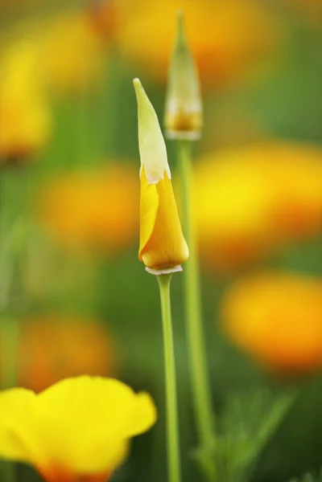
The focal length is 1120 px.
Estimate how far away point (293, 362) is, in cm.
31.8
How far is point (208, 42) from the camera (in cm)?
41.2
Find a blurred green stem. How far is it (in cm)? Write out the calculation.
Pixel: (195, 319)
Edge pixels: (183, 140), (212, 480)
Apparent span = √((212 - 183)² + (480 - 140)²) = 341 px
Physical span ≈ 8.5 cm
Depth = focal length × physical span / apparent span = 1120 × 8.5 / 341 = 27.9 cm
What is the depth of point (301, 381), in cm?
32.7
